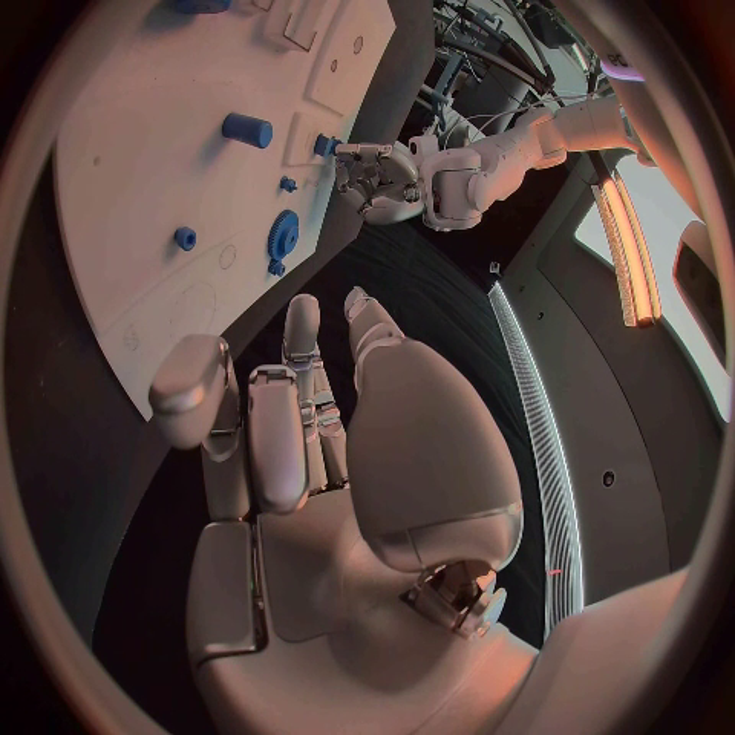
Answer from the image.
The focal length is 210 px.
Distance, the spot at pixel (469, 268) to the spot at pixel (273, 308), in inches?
113.0 in

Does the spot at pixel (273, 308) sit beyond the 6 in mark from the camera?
yes

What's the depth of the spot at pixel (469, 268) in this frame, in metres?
2.499 m

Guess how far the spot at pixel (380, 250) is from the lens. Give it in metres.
1.703 m

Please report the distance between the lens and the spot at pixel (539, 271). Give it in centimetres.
178.0 cm

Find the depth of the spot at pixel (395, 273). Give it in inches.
62.6 in

